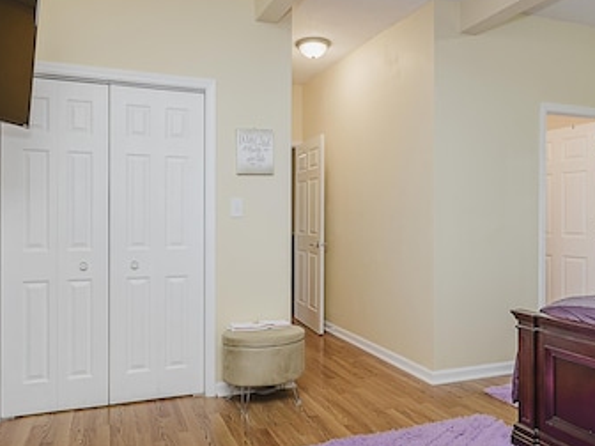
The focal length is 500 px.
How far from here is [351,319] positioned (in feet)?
15.6

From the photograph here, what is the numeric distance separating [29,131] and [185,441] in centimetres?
193

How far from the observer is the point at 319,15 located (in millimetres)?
3890

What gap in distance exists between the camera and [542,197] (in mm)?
3943

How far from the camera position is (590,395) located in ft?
7.35

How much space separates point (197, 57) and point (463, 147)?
200 centimetres

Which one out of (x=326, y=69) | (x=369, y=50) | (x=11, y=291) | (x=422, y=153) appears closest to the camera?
(x=11, y=291)

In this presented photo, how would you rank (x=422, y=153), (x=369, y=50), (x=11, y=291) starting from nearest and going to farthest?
(x=11, y=291)
(x=422, y=153)
(x=369, y=50)

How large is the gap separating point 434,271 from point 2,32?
2970mm

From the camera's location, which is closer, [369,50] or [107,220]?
[107,220]

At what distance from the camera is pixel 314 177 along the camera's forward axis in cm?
524

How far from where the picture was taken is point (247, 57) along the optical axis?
3297 mm

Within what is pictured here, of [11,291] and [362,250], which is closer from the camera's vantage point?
[11,291]

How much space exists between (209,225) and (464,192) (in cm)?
188

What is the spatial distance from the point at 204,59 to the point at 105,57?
2.00 ft

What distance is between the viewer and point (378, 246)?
436 cm

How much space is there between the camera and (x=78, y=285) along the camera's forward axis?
2966 mm

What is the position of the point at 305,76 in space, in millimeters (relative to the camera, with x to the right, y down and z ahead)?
(82, -1654, 5605)

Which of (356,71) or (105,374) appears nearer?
(105,374)

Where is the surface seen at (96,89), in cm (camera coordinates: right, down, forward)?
(-122, -81, 296)

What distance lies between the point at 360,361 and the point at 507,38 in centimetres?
278

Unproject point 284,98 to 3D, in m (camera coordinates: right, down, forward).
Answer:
(-0.10, -0.86, 3.41)

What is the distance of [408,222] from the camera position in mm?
3916
